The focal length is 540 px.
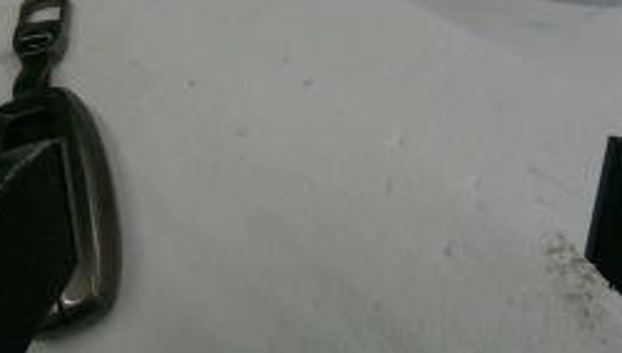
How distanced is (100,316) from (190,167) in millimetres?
56

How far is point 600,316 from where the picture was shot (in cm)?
15.7

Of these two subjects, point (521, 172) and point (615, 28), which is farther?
point (615, 28)

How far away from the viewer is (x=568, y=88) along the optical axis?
0.662 ft

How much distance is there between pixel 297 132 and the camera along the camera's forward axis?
191 millimetres

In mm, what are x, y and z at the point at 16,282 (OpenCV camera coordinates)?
(-41, 15, 73)

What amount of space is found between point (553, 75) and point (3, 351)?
19.8 cm

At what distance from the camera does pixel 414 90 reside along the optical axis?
0.662 feet

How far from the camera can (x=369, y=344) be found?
15.3cm

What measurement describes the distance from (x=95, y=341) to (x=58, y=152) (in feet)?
0.283

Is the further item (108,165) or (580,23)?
(580,23)

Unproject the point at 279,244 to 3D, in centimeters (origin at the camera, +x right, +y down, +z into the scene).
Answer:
(-1.0, 2.1, 16.8)

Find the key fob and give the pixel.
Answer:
(83,200)

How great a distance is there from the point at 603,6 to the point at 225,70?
0.157 meters

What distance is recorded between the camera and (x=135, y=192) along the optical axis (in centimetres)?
17.8

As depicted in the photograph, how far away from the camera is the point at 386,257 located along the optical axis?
166 mm

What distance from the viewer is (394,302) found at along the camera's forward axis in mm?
159

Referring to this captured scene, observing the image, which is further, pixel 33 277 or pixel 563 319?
pixel 563 319
